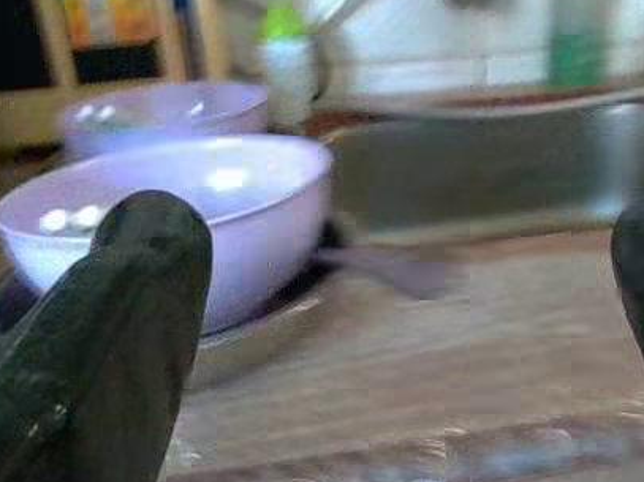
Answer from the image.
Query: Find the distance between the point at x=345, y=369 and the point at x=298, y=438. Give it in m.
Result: My estimate is 0.038 meters.
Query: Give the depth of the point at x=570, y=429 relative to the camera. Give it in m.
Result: The point at x=570, y=429 sits about 0.217 meters away.
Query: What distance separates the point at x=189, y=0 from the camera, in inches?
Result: The point at x=189, y=0 sits about 19.9 inches away.
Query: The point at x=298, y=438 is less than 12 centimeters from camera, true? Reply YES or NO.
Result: NO
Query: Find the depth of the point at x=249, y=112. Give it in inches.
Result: The camera is 16.3 inches from the point at x=249, y=112.
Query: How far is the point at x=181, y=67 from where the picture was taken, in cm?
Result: About 52.5 centimeters.
